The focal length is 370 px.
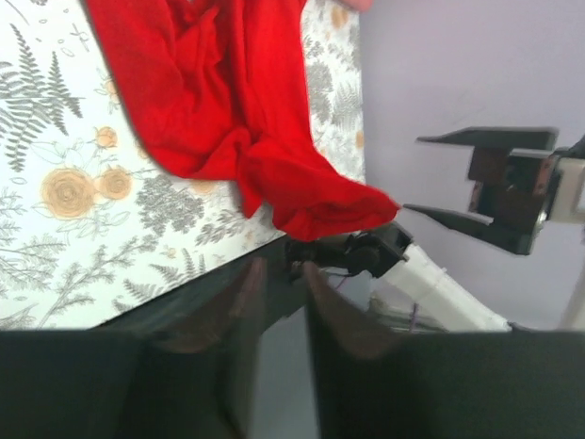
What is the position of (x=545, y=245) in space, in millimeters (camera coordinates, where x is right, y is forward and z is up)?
(491, 720, -50)

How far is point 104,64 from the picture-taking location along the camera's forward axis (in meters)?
0.301

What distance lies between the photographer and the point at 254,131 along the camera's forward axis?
44.7 centimetres

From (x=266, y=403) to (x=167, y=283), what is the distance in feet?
0.911

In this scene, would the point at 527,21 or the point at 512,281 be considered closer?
the point at 527,21

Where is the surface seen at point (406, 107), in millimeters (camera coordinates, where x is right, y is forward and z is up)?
(239, 780, 234)

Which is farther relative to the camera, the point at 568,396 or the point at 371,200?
the point at 371,200

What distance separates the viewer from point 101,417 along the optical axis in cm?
4.0

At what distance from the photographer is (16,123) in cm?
25.0

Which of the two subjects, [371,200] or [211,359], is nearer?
[211,359]

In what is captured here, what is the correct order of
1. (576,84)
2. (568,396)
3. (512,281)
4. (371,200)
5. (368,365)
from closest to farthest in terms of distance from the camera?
1. (568,396)
2. (368,365)
3. (371,200)
4. (576,84)
5. (512,281)

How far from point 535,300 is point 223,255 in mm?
669

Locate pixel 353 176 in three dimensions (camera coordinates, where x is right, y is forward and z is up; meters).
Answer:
(0.126, 0.768, 0.089)

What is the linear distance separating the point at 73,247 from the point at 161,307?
0.364 ft

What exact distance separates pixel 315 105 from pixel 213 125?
0.257m

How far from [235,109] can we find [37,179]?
0.228 m

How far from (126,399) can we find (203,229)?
1.222 ft

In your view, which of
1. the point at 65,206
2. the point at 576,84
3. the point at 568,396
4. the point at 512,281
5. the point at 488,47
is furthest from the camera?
the point at 512,281

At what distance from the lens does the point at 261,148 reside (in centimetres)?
44.5

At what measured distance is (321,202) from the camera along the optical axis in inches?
17.56

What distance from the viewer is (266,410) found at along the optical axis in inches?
21.11

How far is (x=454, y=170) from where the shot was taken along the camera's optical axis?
772mm

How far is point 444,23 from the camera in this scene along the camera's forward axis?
2.320 feet
